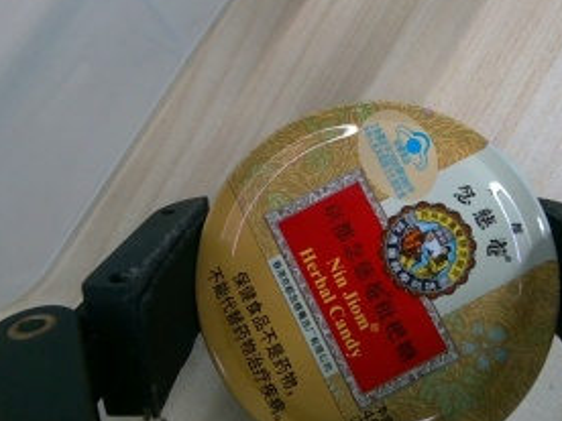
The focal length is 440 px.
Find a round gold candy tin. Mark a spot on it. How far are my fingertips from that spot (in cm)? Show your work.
Where the fingertips would meet: pixel (367, 226), depth ≈ 11.4 cm
Round gold candy tin: pixel (379, 265), depth ≈ 7.7 cm
Forward = object depth − fingertip depth = 7.7 − 11.4 = -3.7 cm
Right of the fingertips ≈ -0.1 cm
Down from the fingertips ≈ 0.4 cm
Distance = √(forward² + right² + down²) = √((-3.7)² + (-0.1)² + 0.4²) = 3.7 cm
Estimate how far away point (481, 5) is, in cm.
12.3
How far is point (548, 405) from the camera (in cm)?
10.8
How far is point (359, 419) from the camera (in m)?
0.07
